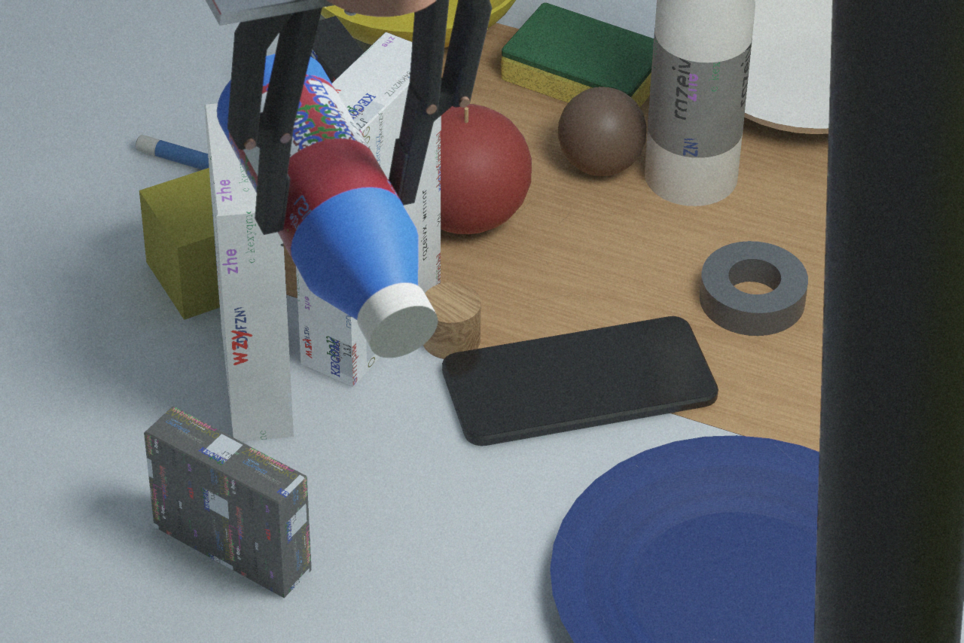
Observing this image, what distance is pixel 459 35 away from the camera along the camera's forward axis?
1067 millimetres

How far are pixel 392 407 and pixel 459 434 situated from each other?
0.04 metres

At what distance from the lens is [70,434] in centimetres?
153.3

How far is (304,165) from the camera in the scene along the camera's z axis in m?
1.10

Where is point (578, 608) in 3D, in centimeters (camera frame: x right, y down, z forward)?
(5.1, 15.4, 142.1)

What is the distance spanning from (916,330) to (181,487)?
63.7 cm

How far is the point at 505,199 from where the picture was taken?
1624 millimetres

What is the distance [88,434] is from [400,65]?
28.1cm

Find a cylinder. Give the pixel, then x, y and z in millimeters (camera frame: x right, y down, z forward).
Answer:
[454,319], at (-16, -1, 1562)

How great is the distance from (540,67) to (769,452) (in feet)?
1.20

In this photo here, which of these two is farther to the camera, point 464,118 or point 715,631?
point 464,118

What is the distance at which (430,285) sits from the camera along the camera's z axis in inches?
63.25

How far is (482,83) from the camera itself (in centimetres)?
177.3

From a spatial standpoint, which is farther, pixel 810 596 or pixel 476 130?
pixel 476 130

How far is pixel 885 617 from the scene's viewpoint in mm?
979

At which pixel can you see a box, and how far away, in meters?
[229,501], 1.419 meters

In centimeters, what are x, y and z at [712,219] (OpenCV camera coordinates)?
(14.6, -6.4, 167.6)

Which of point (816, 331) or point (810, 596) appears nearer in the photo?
point (810, 596)

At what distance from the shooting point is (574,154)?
5.508 feet
